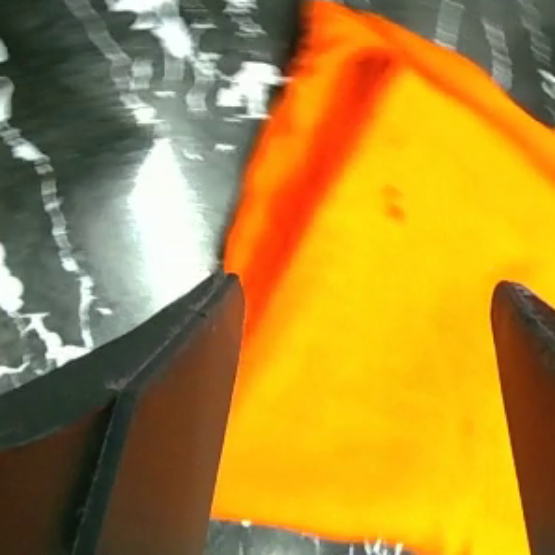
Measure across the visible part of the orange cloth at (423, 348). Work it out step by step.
Actual size ≈ 21.0 cm
Opposite edges: (353, 539), (514, 105)
Apparent size = sqrt((514 - 353)^2 + (539 - 105)^2) = 463 px
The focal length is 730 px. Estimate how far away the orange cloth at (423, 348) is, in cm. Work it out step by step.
Distance from the camera = focal length * actual size / apparent size = 730 * 21.0 / 463 = 33.1 cm
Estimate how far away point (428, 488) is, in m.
0.332
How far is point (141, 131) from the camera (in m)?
0.277
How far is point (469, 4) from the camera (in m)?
0.336
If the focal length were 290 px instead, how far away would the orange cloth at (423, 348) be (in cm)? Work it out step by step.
Distance from the camera = focal length * actual size / apparent size = 290 * 21.0 / 463 = 13.2 cm
